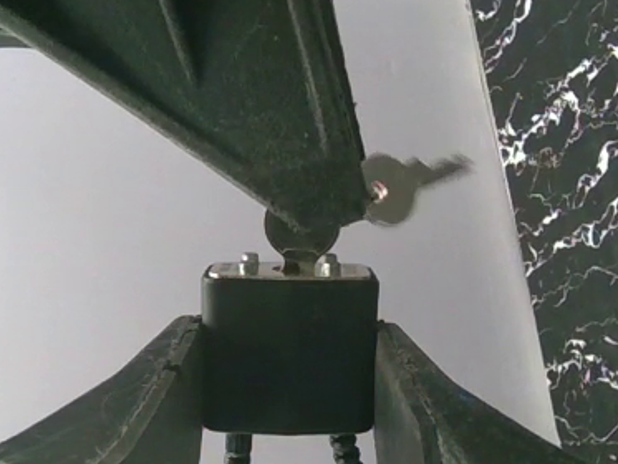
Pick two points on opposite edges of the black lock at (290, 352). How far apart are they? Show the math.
Real size ≈ 3.1 cm
Edges: (290, 270), (290, 435)
Size in the image = 435 − 270 = 165 px
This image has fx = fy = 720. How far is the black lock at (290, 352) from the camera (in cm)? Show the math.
Depth = focal length × real size / size in the image = 720 × 3.1 / 165 = 13.5 cm
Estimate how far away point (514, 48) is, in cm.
84.3
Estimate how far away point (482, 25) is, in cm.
90.7
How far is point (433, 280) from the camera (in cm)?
84.7
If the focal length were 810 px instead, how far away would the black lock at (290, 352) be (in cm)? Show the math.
Depth = focal length × real size / size in the image = 810 × 3.1 / 165 = 15.2 cm
